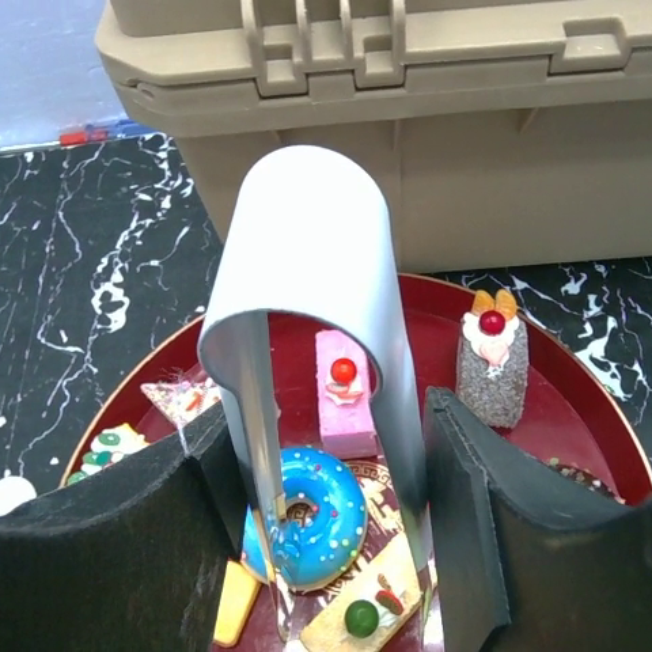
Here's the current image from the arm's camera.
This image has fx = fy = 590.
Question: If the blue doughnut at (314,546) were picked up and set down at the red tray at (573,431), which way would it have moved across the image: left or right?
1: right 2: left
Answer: 1: right

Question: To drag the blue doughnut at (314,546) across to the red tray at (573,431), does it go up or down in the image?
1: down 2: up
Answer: 2: up

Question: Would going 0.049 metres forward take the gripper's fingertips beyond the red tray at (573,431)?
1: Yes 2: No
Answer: 2: No

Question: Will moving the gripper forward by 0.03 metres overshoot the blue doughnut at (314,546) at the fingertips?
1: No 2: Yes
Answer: 2: Yes

